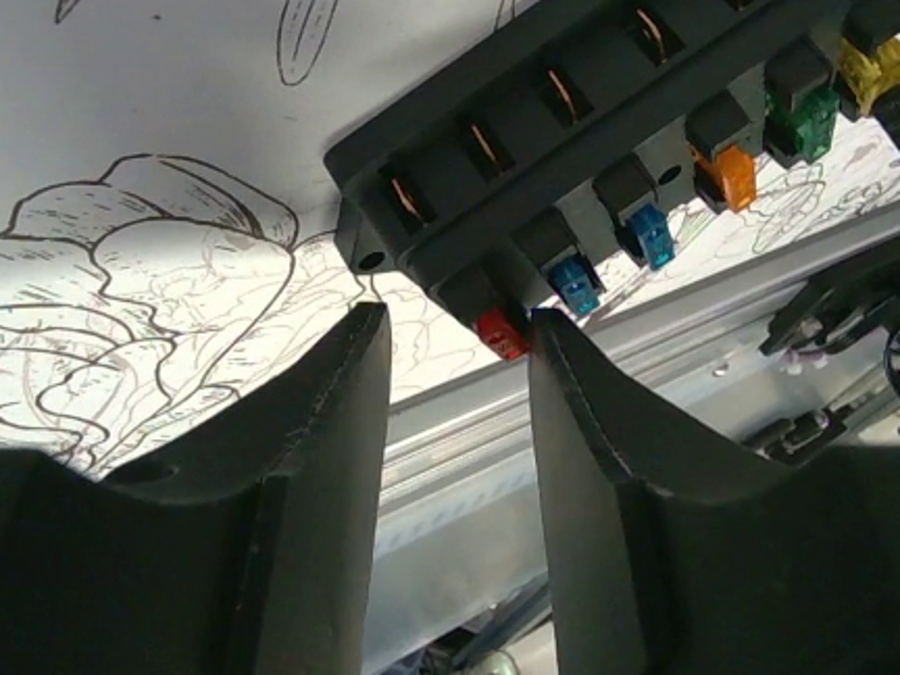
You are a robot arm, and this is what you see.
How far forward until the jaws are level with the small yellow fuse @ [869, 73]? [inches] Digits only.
0.8

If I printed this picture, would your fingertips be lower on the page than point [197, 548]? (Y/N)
N

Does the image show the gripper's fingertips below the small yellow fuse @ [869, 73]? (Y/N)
Y

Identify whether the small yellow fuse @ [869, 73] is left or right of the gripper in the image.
right

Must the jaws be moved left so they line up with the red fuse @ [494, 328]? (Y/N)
N

